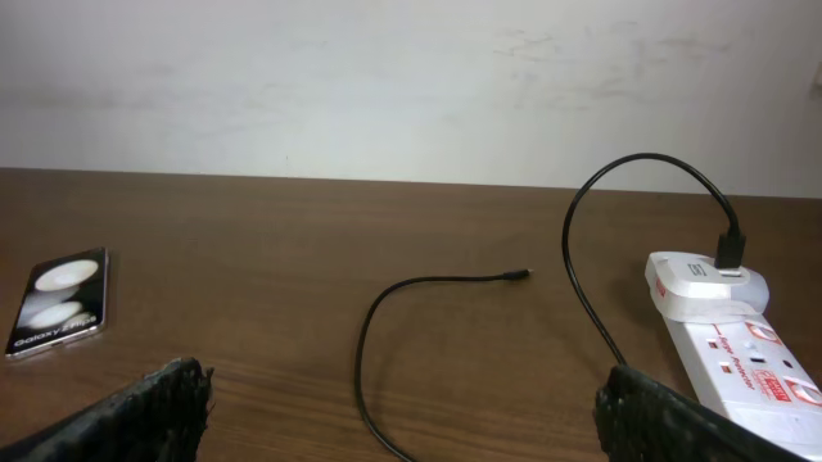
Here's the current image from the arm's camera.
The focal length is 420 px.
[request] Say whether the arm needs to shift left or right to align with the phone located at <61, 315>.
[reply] Left
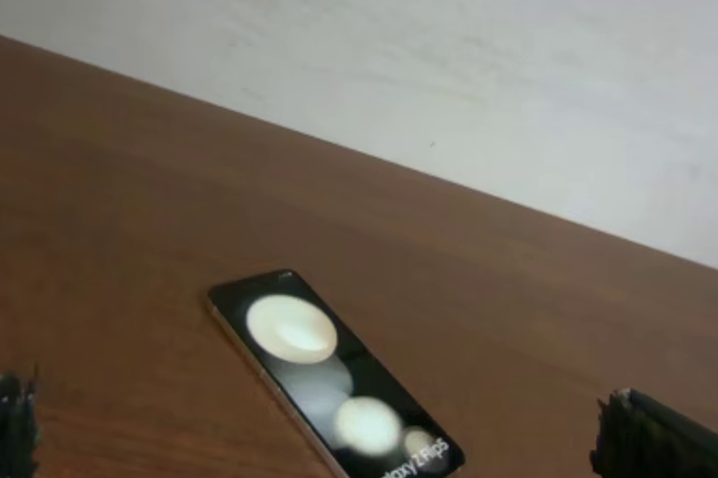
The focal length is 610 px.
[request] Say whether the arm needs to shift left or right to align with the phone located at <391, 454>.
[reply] Right
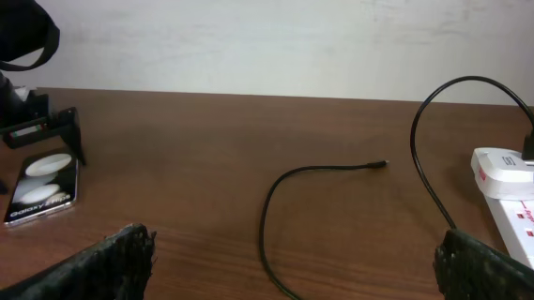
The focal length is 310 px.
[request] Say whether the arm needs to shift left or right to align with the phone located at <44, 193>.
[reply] Left
